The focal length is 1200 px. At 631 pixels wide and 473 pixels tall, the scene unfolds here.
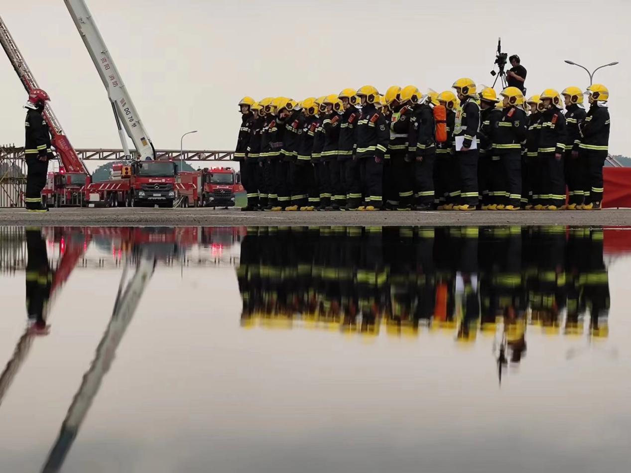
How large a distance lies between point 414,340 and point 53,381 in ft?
5.78

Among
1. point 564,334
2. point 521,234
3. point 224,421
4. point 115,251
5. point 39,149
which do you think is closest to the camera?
point 224,421

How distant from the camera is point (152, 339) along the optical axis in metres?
5.59

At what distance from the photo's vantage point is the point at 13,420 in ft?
12.5

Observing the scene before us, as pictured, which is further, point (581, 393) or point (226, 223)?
point (226, 223)

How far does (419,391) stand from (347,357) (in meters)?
0.77

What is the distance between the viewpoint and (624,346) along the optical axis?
549 cm

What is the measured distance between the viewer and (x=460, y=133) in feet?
74.3

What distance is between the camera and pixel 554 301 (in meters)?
7.19

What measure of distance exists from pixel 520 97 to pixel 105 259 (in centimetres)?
1409

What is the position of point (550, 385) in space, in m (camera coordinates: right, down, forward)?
(0.86, 0.54, 4.40)

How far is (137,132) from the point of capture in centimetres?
4581

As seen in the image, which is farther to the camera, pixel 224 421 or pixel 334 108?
pixel 334 108

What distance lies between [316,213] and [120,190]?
31.0 m

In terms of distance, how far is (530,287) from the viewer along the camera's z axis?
8039mm

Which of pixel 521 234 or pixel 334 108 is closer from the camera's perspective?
pixel 521 234

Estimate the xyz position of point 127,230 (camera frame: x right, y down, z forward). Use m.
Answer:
(-2.66, -0.09, 17.05)

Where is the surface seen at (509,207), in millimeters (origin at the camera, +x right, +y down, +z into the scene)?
(3707, -548, 23000)

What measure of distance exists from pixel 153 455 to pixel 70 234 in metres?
12.8

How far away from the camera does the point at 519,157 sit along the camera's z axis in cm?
2273

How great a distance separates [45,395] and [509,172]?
19.3 meters

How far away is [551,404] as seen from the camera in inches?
159

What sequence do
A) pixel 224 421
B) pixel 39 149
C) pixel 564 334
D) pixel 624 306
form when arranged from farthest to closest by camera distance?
pixel 39 149 → pixel 624 306 → pixel 564 334 → pixel 224 421
